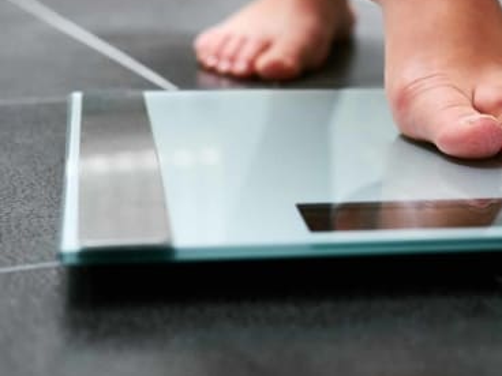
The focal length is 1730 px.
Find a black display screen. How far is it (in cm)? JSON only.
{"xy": [431, 214], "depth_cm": 77.2}
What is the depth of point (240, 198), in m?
0.787
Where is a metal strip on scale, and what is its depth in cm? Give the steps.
Location: (119, 176)
Endpoints: (111, 94), (127, 245)
Size in pixels = sqrt((127 - 111)**2 + (245 - 94)**2) = 152 px
Real size ~ 7.1 cm
Distance = focal length * real size / size in pixels = 1730 * 7.1 / 152 = 80.8 cm
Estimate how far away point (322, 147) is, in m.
0.876
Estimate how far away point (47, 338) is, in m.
0.695
